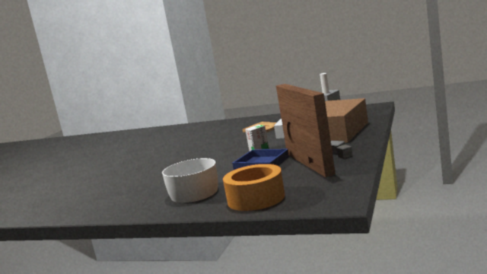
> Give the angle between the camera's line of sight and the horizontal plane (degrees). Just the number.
14
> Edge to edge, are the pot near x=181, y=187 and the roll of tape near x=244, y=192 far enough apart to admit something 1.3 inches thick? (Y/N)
Y
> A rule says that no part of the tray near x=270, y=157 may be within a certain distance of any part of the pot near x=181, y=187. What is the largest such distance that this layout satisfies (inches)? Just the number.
3.0
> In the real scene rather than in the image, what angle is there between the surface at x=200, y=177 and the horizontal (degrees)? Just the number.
89
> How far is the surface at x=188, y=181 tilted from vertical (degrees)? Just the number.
1
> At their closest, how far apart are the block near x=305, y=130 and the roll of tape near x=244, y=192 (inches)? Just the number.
3.6
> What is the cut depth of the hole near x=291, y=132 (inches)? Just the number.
0.2
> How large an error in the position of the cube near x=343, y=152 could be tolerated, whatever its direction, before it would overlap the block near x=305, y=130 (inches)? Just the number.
2.0
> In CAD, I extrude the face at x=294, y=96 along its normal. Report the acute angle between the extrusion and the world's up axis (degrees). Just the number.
90
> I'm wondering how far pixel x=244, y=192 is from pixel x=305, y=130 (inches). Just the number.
8.6
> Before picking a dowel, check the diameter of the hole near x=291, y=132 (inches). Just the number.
2.0
